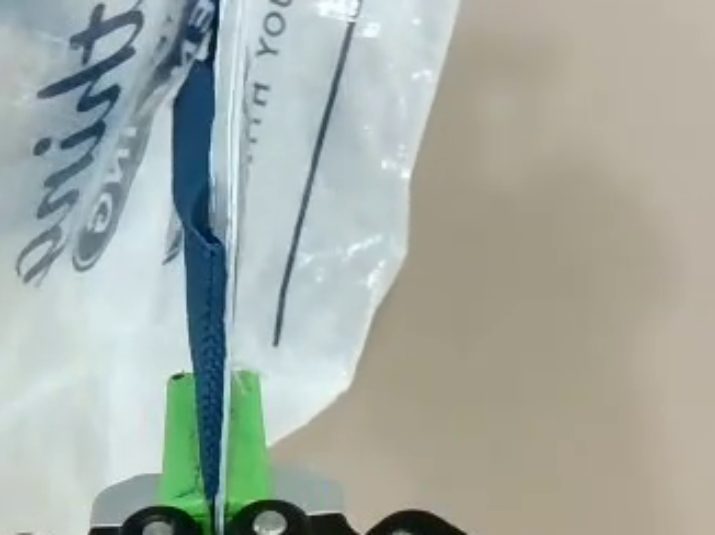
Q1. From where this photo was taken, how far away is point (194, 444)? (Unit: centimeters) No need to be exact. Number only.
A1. 12

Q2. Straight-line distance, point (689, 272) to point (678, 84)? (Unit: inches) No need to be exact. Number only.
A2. 3

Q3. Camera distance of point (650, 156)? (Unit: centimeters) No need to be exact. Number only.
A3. 33

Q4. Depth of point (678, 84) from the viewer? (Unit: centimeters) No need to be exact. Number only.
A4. 32

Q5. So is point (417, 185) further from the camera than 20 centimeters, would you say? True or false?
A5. True

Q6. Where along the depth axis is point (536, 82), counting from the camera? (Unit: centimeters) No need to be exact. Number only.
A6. 34

